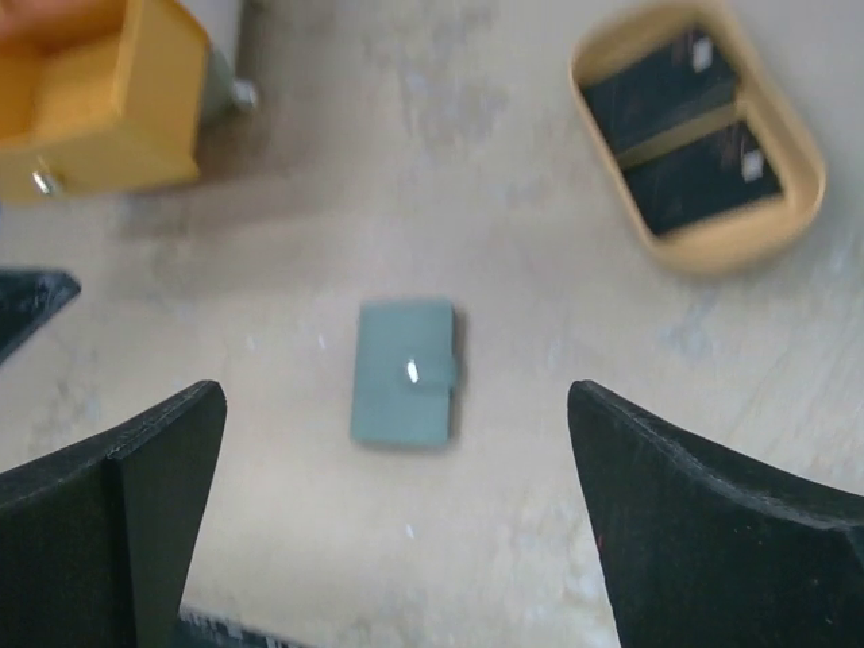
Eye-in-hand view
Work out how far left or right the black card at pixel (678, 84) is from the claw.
Right 19 cm.
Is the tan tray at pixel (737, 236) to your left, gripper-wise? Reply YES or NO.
NO.
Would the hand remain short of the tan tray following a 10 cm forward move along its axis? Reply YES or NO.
YES.
